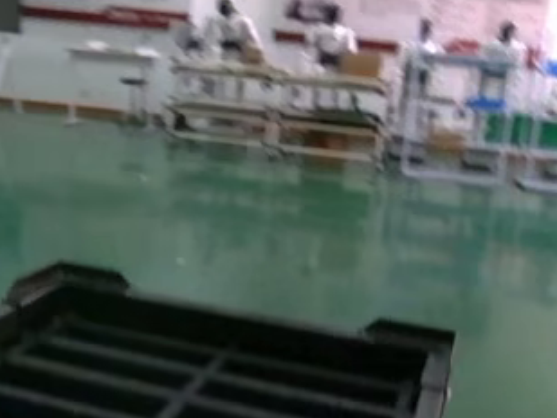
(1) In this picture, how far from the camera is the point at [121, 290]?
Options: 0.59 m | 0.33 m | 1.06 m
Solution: 0.59 m
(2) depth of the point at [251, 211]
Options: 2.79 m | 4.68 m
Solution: 4.68 m
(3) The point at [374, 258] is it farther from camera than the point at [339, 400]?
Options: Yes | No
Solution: Yes
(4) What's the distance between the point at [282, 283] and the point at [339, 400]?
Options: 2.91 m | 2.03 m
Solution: 2.91 m
